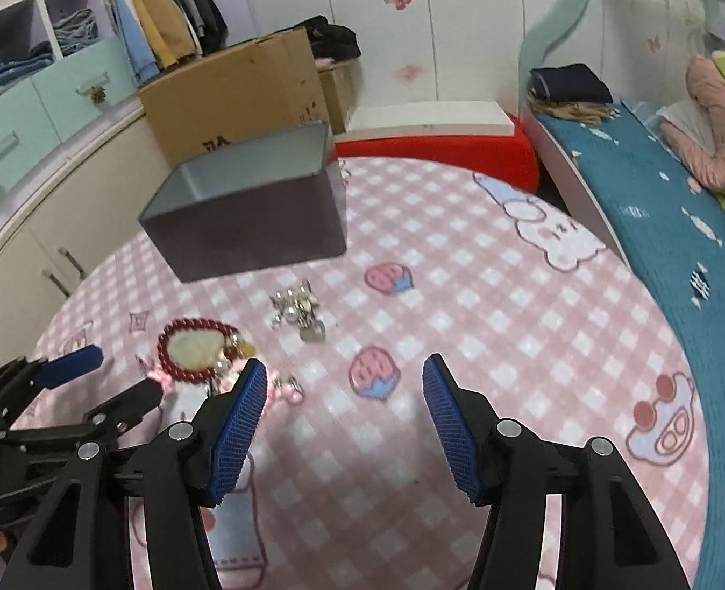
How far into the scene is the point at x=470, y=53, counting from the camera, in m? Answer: Around 1.087 metres
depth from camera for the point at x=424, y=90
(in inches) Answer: Around 49.9 inches
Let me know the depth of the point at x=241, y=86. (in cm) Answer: Around 66.2 centimetres
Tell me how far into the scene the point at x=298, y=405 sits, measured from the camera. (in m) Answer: Around 0.169 metres
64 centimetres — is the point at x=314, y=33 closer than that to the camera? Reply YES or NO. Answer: NO
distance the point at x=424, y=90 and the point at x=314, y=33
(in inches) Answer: Around 23.1 inches
